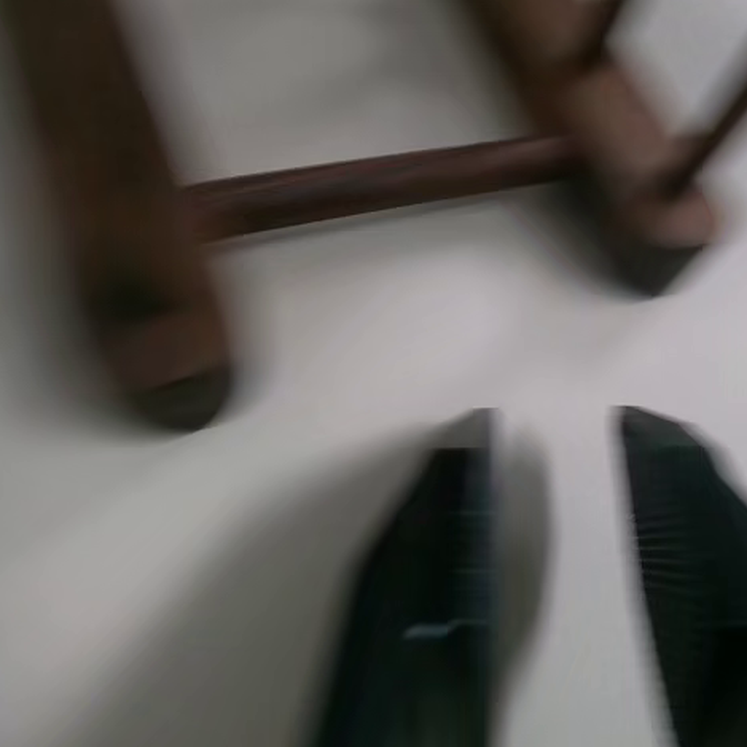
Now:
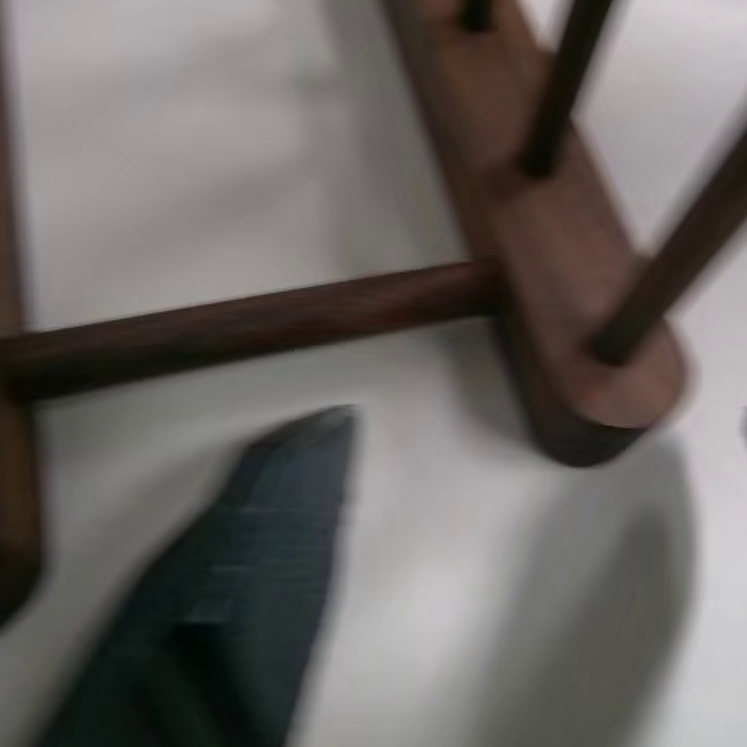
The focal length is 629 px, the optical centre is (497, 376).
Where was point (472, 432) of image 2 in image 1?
[568, 271]
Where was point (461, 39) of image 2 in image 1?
out of view
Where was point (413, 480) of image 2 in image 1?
[531, 304]
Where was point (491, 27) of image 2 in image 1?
out of view
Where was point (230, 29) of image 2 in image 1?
out of view
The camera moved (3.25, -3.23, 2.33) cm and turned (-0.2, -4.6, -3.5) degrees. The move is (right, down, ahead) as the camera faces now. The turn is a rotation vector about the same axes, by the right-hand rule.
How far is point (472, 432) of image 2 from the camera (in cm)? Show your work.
In image 1: (568, 271)
Lens distortion: small
Corrected for the turn = (568, 271) rotated by (0.2, 4.6, 3.5) degrees = (626, 274)
Shift in y = 274 - 432 = -158 px
Pixels from centre = 274 - 376 = -102 px
Depth = (focal length * move down - pixels from centre * move ahead) / shift = (629 * (-3.23) - (-102) * 2.33) / (-158) = (-2031.67 - (-237.66)) / (-158) = -1794.01 / (-158) = 11.4 cm
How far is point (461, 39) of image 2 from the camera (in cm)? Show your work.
In image 1: out of view, so can't triangulate
Depth by eye: about 12.5 cm
